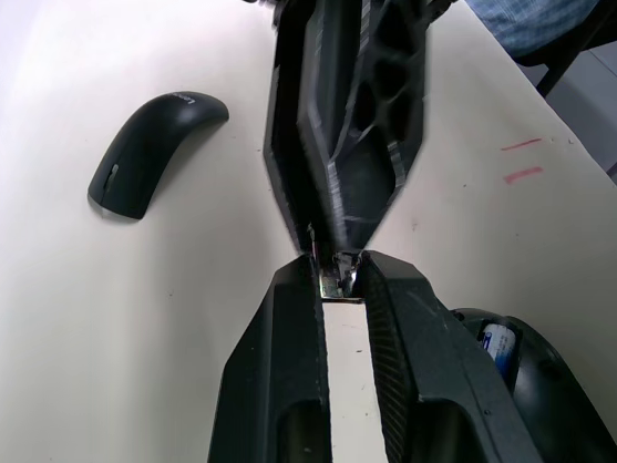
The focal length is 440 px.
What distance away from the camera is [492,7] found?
2.278 feet

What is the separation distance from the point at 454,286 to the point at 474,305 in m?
0.012

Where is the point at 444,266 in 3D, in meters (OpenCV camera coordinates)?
(0.067, 0.017, 0.215)

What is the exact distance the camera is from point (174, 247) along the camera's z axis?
26.0 cm

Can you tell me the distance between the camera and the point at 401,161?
9.2 cm

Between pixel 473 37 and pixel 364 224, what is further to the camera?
pixel 473 37

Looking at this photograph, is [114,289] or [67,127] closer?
[114,289]

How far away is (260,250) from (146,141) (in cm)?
11.3

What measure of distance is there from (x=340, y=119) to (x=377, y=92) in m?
0.010

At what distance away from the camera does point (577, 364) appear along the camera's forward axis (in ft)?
0.597

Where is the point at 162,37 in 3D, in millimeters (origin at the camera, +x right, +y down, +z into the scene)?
(-135, -180, 395)

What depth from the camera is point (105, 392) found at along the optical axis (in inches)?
8.61

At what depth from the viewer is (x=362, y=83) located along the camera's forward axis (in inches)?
3.49

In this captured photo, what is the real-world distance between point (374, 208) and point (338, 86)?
0.085 feet

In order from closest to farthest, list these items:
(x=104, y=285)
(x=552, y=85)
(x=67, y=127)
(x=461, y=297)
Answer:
1. (x=461, y=297)
2. (x=104, y=285)
3. (x=67, y=127)
4. (x=552, y=85)

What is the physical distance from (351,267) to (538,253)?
154mm

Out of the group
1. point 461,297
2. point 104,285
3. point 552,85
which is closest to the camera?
point 461,297

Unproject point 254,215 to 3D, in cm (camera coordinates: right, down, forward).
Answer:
(-3.2, -1.0, 26.0)

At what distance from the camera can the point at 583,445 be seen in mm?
151

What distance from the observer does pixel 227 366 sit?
6.8 cm

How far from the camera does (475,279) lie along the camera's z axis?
20.8 centimetres

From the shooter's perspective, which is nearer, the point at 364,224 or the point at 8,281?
the point at 364,224

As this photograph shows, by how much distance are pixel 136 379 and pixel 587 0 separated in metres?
0.890
